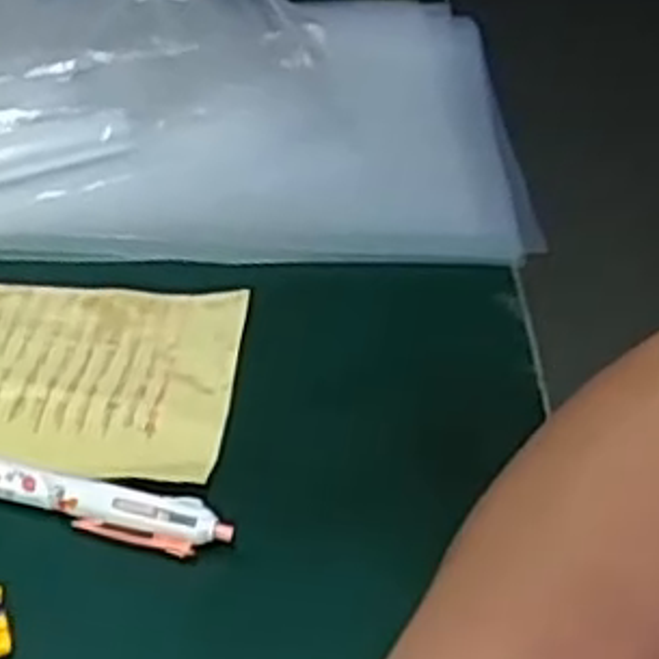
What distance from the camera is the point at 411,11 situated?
0.663m

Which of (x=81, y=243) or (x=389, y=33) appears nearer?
(x=81, y=243)

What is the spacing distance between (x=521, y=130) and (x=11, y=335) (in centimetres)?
63.2

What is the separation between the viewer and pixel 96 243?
52.0cm

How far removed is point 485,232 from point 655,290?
60.4cm

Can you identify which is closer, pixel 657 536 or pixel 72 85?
pixel 657 536

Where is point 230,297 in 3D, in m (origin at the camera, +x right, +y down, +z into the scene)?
(-0.039, -0.013, 0.492)

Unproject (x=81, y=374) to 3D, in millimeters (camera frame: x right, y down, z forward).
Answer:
(-95, 18, 473)

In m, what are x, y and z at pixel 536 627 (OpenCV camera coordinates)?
(0.054, 0.078, 0.340)

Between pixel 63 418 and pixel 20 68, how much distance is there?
7.34 inches

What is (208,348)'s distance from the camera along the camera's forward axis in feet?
1.577

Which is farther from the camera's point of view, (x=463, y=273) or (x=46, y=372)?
(x=463, y=273)

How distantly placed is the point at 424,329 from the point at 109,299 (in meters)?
0.127

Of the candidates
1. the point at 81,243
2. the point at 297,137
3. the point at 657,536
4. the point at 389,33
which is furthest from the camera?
the point at 389,33

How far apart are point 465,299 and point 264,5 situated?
0.202 meters

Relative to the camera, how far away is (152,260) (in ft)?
1.724

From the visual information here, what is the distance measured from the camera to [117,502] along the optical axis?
0.411 m

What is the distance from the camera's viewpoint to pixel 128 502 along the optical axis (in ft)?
1.347

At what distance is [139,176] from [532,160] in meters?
0.546

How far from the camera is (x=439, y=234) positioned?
543mm

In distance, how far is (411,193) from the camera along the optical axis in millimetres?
562

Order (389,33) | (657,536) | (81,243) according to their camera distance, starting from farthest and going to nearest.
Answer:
(389,33) → (81,243) → (657,536)

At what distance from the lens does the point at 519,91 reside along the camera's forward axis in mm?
1018
